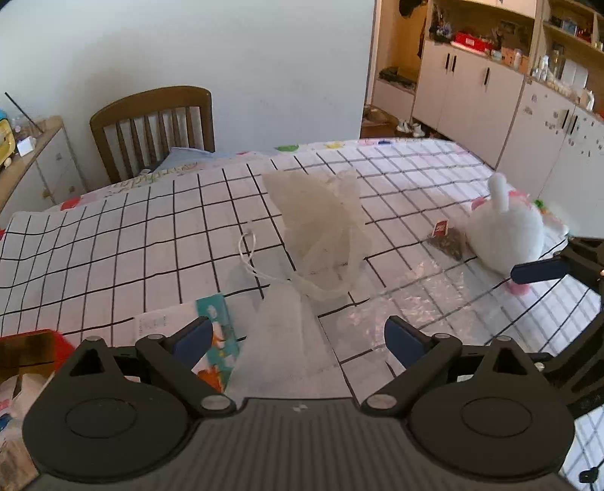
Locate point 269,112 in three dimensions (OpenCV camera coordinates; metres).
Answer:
(-0.118, -0.568, 1.052)

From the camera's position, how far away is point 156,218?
32.4 cm

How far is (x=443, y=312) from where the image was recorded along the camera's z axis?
0.243 metres

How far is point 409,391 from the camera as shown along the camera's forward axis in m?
0.063

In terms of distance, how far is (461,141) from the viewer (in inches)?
75.29

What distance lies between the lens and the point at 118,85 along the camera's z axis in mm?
710

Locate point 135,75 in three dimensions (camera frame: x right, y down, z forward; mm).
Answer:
(-568, -612, 718)

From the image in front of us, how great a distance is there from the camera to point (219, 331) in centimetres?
20.6

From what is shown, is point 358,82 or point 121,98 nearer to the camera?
point 121,98

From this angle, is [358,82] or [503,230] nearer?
[503,230]

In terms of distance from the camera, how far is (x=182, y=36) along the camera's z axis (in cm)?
69.6

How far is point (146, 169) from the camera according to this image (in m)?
0.828

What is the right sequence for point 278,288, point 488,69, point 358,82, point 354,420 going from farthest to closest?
point 488,69, point 358,82, point 278,288, point 354,420

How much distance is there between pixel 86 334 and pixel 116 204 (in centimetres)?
21.0

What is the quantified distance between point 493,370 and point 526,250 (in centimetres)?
25.7

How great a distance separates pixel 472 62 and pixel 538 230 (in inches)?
84.46

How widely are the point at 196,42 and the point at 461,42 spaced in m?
2.031

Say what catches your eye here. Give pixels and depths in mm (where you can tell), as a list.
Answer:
- white plush rabbit (506, 234): 240 mm
- red tin box (34, 348)
- wooden chair (155, 125): 839 mm
- tissue pack (221, 322): 212 mm
- white mesh drawstring bag (321, 223)
